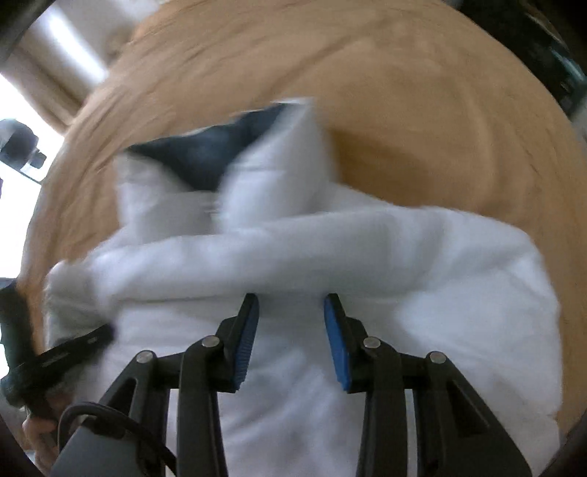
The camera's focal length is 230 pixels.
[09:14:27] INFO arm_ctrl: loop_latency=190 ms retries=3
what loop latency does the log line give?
190 ms
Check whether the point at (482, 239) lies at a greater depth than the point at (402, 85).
No
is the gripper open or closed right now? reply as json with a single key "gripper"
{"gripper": "open"}
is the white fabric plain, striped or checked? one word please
plain
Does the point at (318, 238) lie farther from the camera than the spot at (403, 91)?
No
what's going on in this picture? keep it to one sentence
an open black gripper is held over a crumpled white piece of fabric with a dark patch near its top, lying on a tan-brown surface.
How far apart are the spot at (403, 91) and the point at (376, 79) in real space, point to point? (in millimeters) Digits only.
31
